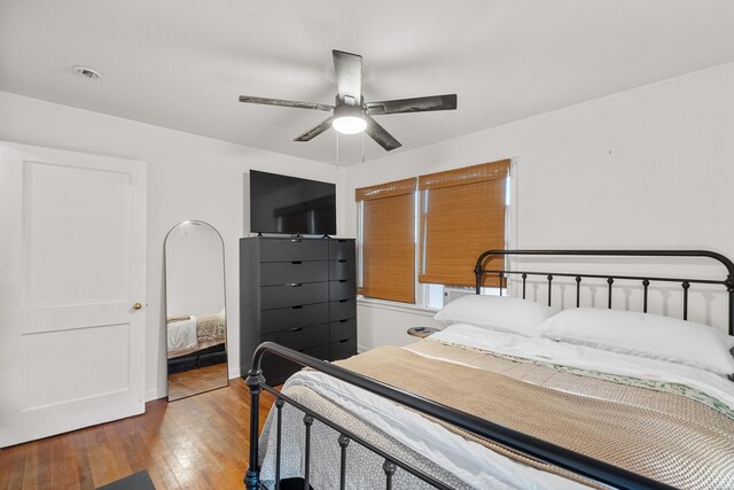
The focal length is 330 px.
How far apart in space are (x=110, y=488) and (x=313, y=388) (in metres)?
0.90

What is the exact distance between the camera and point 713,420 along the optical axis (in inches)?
48.3

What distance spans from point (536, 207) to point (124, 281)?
3391 millimetres

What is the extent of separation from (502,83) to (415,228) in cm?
170

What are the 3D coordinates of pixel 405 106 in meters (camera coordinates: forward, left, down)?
(1.87, -0.22, -0.79)

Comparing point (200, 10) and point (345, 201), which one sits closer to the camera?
point (200, 10)

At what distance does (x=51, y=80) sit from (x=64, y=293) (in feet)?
4.80

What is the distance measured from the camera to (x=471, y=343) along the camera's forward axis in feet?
6.91

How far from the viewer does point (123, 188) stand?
8.74 feet

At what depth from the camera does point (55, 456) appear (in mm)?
2105

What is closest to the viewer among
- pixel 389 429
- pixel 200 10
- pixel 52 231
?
pixel 389 429

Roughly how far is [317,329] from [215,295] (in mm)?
1096

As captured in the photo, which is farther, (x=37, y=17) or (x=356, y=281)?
(x=356, y=281)

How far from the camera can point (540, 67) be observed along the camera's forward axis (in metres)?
2.01

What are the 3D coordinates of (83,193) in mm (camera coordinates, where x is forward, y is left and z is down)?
(2508, 2158, -392)

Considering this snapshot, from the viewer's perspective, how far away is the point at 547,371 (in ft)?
5.60

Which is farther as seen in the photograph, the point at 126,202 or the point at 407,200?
the point at 407,200

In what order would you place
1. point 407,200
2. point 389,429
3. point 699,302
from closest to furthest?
point 389,429, point 699,302, point 407,200

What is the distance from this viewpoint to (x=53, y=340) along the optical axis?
93.2 inches

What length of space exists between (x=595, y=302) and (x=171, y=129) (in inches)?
150

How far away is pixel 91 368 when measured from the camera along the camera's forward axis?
8.18 ft

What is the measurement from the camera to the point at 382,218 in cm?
393

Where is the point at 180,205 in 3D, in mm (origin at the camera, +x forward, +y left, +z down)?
(3102, 1752, -367)
